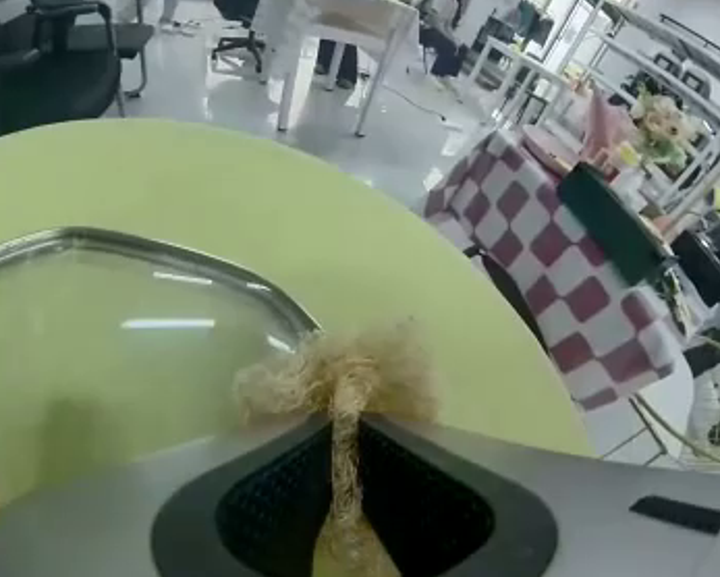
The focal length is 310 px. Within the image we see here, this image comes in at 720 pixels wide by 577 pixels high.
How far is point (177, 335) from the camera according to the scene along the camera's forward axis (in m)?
0.140

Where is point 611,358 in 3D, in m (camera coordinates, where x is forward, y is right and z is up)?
(0.511, 0.474, -0.139)

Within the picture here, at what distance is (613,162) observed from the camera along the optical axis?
715mm

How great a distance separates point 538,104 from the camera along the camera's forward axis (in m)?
3.311

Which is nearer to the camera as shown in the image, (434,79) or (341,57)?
(341,57)

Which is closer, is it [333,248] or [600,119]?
[333,248]

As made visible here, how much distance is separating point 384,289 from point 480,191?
68.3cm

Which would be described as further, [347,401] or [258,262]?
[258,262]

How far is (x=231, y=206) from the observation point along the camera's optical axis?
0.199m

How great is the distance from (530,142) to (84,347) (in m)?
0.888

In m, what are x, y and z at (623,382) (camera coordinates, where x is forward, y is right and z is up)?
(0.495, 0.497, -0.186)

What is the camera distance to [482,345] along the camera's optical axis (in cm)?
20.4

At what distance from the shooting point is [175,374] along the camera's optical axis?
13.0 centimetres

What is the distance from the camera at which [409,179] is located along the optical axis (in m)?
1.729

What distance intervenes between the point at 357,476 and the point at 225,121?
1879 millimetres

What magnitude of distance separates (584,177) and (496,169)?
226 mm

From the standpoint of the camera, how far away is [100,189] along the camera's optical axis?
0.550 ft

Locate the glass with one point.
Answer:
(69, 335)
